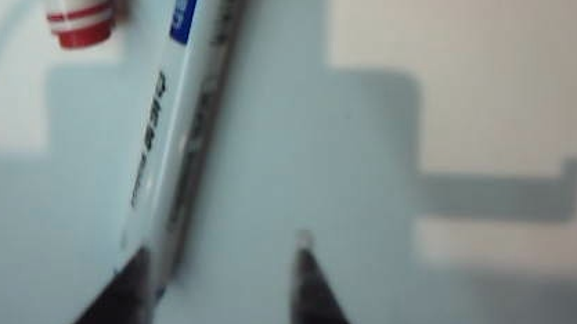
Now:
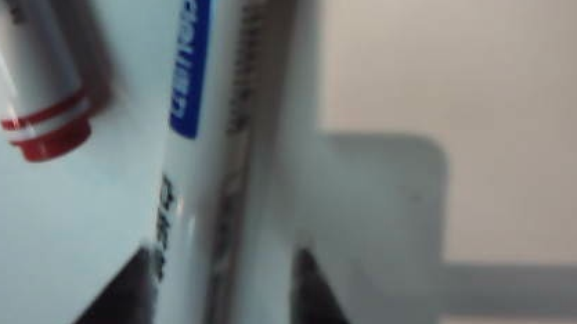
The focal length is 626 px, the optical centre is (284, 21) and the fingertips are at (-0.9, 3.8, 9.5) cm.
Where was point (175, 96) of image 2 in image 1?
[175, 12]
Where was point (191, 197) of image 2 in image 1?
[178, 90]
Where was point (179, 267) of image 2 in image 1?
[163, 142]
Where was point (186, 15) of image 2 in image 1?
out of view
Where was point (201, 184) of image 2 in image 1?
[186, 81]
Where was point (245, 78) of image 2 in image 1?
[228, 5]
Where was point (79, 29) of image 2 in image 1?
out of view
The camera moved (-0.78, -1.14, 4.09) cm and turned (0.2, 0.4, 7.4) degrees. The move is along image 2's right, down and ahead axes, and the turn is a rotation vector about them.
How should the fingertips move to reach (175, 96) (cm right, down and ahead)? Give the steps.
In image 1: (175, 12)
Lens distortion: small
With the camera's turn undone = (175, 12) rotated by (-0.2, -0.4, -7.4) degrees = (170, 29)
Parallax in y = 29 - 96 = -67 px
Pixels from centre = 29 - 21 = 8 px
Depth = (focal length * move down - pixels from centre * move ahead) / parallax = (626 * (-1.14) - 8 * 4.09) / (-67) = (-713.64 - 32.72) / (-67) = -746.36 / (-67) = 11.1 cm
Right of the camera = (x - centre x) * depth / focal length = (175 - 284) * 11.1 / 626 = -1.9 cm
Down from the camera = (y - centre y) * depth / focal length = (96 - 21) * 11.1 / 626 = 1.3 cm
Offset = (right, down, depth) - fingertips = (-1.9, 1.3, 11.1) - (-0.9, 3.8, 9.5) = (-1.0, -2.5, 1.6) cm
Between the fingers? no
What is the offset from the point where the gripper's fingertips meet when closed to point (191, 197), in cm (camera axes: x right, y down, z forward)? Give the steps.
In image 1: (178, 90)
Lens distortion: small
With the camera's turn undone = (178, 90) rotated by (-0.2, -0.4, -7.4) degrees = (183, 106)
Parallax in y = 106 - 197 = -91 px
Pixels from centre = 106 - 21 = 85 px
Depth = (focal length * move down - pixels from centre * move ahead) / parallax = (626 * (-1.14) - 85 * 4.09) / (-91) = (-713.64 - 347.65) / (-91) = -1061.29 / (-91) = 11.7 cm
Right of the camera = (x - centre x) * depth / focal length = (191 - 284) * 11.7 / 626 = -1.7 cm
Down from the camera = (y - centre y) * depth / focal length = (197 - 21) * 11.7 / 626 = 3.3 cm
Offset = (right, down, depth) - fingertips = (-1.7, 3.3, 11.7) - (-0.9, 3.8, 9.5) = (-0.8, -0.5, 2.2) cm
Between the fingers? no
